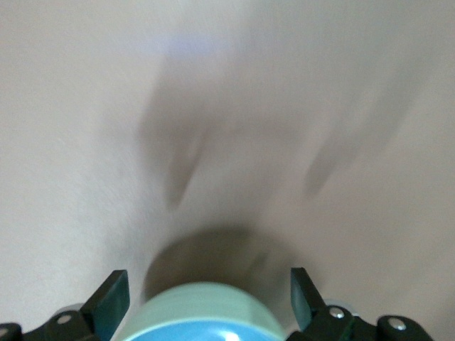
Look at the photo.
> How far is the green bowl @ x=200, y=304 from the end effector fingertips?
~1.9 cm.
